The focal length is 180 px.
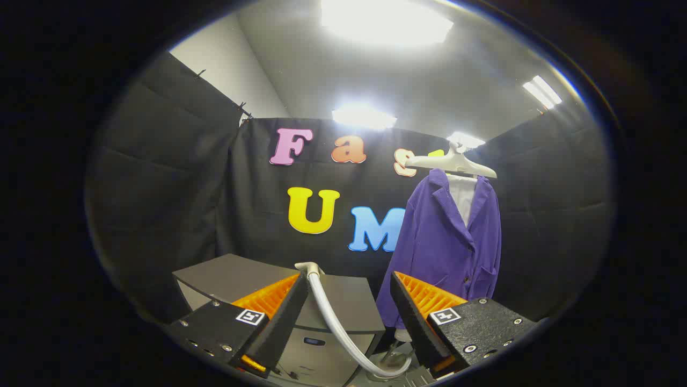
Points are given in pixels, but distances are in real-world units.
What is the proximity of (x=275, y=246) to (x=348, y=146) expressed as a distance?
0.85 m

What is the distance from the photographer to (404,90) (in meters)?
1.80

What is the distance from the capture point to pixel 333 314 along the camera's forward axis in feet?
0.85

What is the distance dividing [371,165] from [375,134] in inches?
11.61

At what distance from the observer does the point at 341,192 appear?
105.0 cm

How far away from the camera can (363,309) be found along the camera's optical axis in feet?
1.07

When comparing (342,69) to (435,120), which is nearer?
(342,69)

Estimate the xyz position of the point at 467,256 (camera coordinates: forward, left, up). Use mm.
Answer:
(427, -371, -199)

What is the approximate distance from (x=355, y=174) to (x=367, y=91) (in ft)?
5.69

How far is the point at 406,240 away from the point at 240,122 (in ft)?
4.82

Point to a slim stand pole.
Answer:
[390, 350]

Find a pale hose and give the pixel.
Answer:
[335, 322]

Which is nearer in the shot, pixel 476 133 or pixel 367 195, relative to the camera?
pixel 367 195

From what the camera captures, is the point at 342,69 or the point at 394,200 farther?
the point at 342,69

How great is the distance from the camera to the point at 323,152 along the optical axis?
3.569ft

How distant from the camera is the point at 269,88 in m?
1.59

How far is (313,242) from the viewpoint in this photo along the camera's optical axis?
96.6 cm

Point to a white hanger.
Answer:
[453,160]

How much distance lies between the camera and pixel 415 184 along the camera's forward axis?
1104 millimetres

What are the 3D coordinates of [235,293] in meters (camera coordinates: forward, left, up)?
(0.284, 0.255, -0.243)

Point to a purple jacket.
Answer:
(440, 242)
